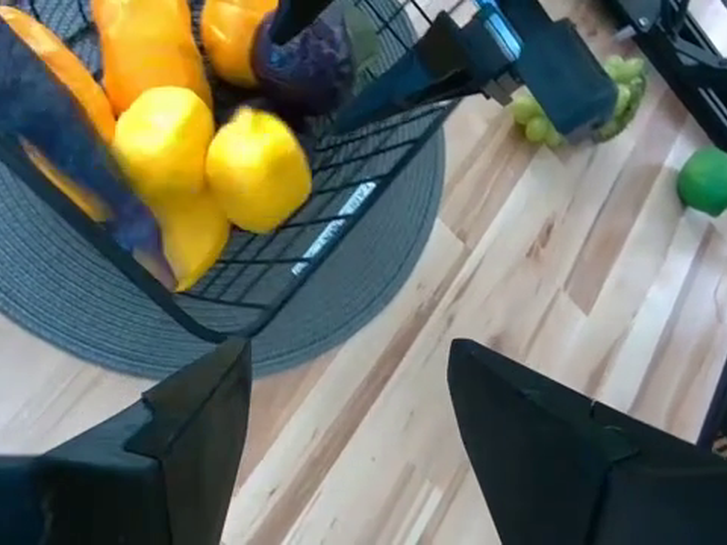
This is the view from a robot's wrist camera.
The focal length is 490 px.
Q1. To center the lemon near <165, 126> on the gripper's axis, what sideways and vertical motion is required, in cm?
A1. The gripper should go 8.4 cm to the left and 4.3 cm up.

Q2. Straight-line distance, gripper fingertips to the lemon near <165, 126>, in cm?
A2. 17.9 cm away.

